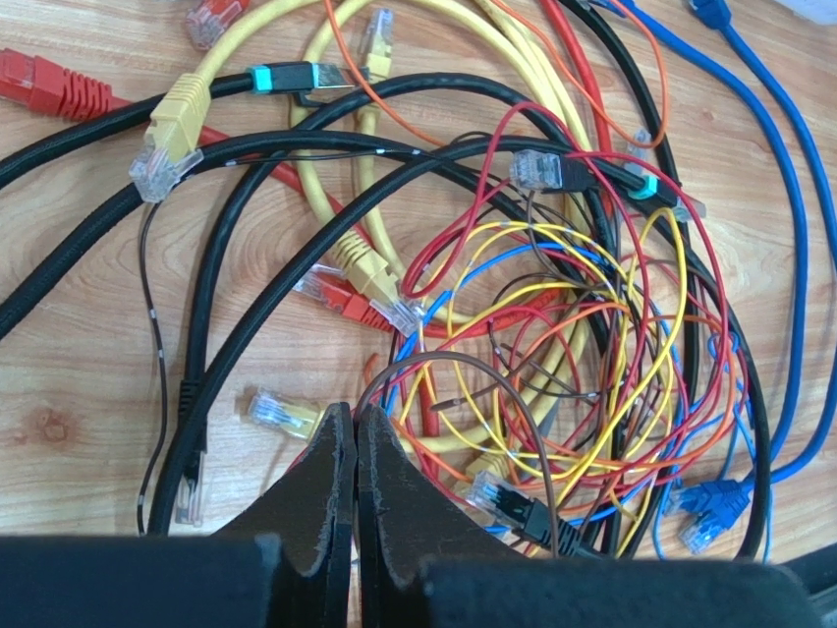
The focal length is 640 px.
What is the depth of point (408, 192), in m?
0.25
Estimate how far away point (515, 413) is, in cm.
25.4
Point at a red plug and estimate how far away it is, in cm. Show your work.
Pixel: (9, 74)
Edge pixels: (22, 103), (40, 57)
Span in pixels = √((40 − 22)² + (103 − 57)²) = 49 px
Real span ≈ 1.4 cm
Depth = focal length × real span ÷ span in pixels = 640 × 1.4 ÷ 49 = 18.3 cm
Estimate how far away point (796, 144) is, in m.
0.41
